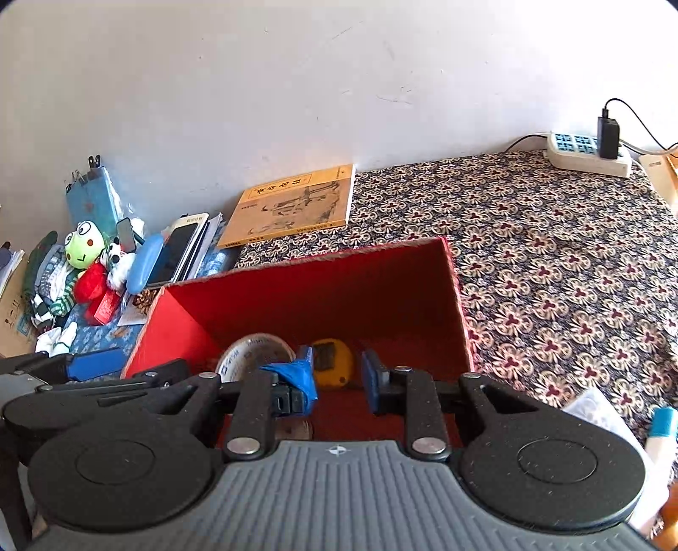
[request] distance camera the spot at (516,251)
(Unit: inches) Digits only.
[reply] 14.0
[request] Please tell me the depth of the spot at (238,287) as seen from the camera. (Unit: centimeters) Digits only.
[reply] 29.7
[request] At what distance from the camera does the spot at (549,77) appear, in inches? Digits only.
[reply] 15.2
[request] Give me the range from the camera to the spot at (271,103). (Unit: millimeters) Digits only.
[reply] 517
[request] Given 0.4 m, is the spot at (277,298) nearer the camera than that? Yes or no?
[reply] yes
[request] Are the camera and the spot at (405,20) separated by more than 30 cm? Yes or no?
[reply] yes
